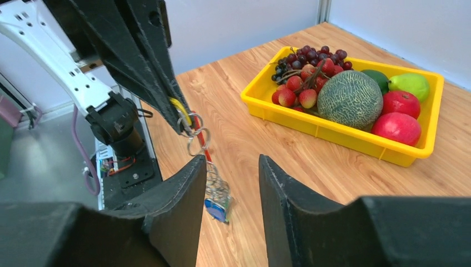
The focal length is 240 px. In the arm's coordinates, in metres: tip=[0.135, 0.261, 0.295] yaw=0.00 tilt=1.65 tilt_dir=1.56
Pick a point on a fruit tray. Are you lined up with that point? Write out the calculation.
Fruit tray: at (383, 148)
Going straight down, the gripper lands: below the image
Error right in the image ≈ 0.250 m
Error up in the image ≈ 0.186 m
Image right, in the arm's axes = (cos(yaw), sin(yaw)) = (cos(0.00), sin(0.00)) = (1.000, 0.000)
Image up, in the arm's axes = (-sin(yaw), cos(yaw)) = (0.000, 1.000)
Move = error right × image right + error up × image up = 0.250 × (1.000, 0.000) + 0.186 × (0.000, 1.000) = (0.250, 0.186) m
Target = tip + move = (0.135, 0.261) + (0.250, 0.186) = (0.385, 0.447) m
Length of the move = √(0.250² + 0.186²) = 0.312 m
Lined up (within 0.02 m)? 0.312 ≥ 0.02, so no
